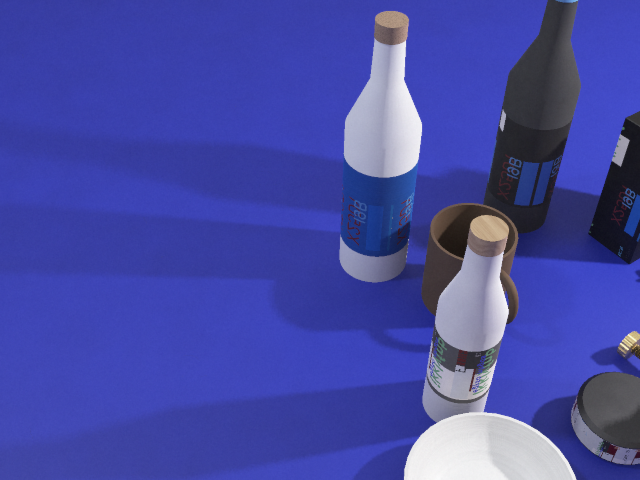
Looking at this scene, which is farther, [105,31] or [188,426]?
[105,31]

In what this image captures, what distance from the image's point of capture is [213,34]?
1309 mm

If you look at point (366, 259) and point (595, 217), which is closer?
point (366, 259)

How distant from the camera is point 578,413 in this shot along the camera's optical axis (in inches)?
30.68

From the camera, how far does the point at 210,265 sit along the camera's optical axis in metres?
0.949

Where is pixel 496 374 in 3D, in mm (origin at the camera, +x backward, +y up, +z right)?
(-845, -134, 176)

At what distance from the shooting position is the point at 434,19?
1.352m

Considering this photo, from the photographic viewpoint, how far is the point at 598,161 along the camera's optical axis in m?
1.094

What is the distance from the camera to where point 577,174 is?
3.525 feet

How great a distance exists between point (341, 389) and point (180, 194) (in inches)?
13.67

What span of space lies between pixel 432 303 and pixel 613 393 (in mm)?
202

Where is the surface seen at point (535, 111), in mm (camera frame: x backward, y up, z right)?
(-877, 133, 223)

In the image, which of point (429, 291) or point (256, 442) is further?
point (429, 291)

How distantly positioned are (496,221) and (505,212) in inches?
12.69

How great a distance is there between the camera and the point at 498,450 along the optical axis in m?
0.770

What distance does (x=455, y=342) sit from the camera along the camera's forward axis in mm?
718

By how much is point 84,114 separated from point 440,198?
498 mm
